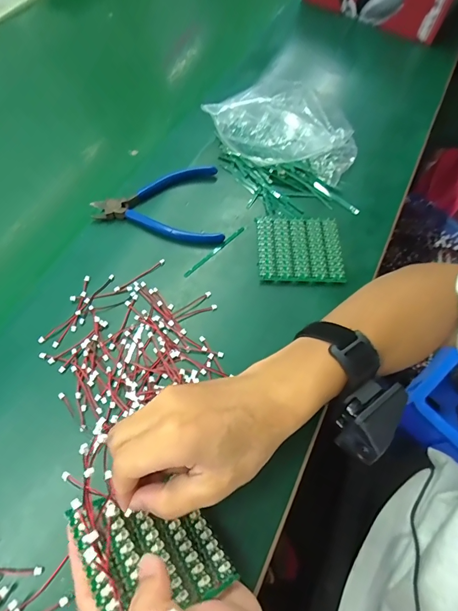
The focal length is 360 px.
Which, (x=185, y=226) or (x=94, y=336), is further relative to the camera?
(x=185, y=226)

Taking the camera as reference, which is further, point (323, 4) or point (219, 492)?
point (323, 4)

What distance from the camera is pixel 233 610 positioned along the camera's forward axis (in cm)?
20.7

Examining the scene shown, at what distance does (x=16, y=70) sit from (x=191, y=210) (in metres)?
0.752

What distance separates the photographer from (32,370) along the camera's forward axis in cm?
31.9

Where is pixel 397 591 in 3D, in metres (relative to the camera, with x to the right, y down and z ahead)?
(0.167, 0.282, 0.358)

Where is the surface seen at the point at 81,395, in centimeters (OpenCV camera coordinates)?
(-12.4, 7.6, 30.6)

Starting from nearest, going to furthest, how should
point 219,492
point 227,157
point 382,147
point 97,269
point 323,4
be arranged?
point 219,492, point 97,269, point 227,157, point 382,147, point 323,4

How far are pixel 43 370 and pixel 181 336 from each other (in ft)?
0.406

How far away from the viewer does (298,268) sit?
1.223 ft

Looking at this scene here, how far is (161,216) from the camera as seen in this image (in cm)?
39.1

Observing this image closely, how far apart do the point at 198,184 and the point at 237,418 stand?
0.306 m

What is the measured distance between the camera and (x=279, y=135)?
453 millimetres

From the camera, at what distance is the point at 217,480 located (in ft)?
0.701

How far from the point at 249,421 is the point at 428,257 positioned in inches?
31.01

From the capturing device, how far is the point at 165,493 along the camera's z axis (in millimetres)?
216

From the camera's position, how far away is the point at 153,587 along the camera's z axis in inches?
7.41

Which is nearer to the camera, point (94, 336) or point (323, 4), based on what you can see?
point (94, 336)

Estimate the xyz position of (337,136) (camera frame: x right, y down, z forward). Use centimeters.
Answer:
(13.5, -21.0, 45.1)

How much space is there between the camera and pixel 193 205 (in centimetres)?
41.1

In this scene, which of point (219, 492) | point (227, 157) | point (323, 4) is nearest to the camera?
point (219, 492)

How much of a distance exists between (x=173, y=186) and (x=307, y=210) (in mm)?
159

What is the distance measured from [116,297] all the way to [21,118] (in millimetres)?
788
